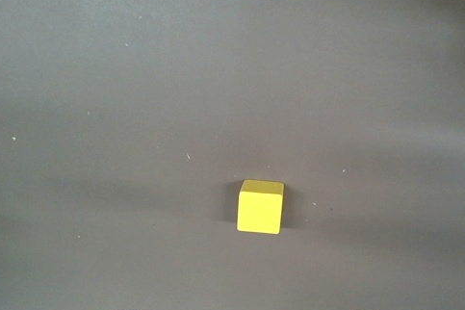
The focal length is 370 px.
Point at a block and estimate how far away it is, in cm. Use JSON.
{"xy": [260, 207], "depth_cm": 42.7}
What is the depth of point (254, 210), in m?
0.43
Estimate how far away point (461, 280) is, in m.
0.50
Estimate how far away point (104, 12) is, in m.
0.41
